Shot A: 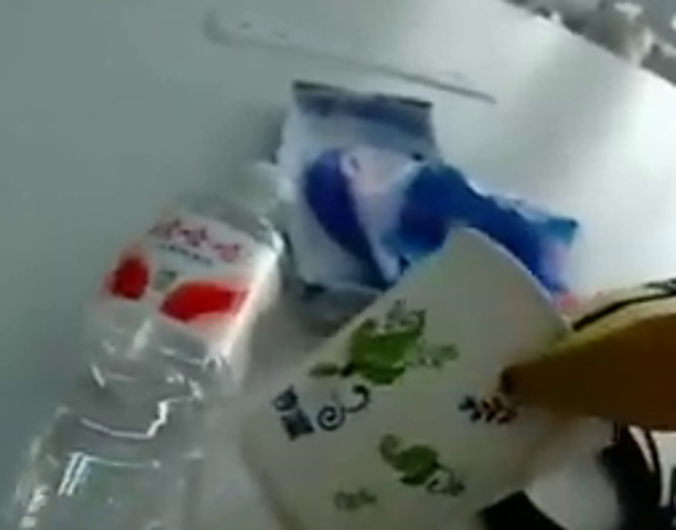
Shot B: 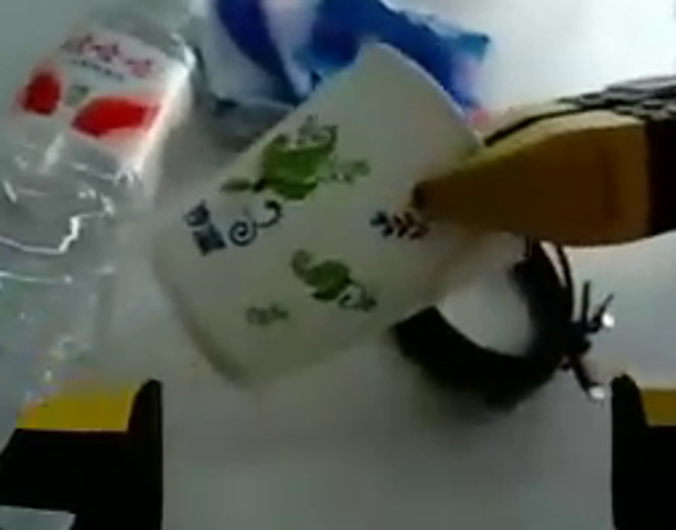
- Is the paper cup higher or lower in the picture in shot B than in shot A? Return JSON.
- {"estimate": "higher"}
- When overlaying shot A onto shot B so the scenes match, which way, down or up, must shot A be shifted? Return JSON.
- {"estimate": "up"}
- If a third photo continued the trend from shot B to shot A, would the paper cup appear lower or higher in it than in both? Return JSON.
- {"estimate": "lower"}
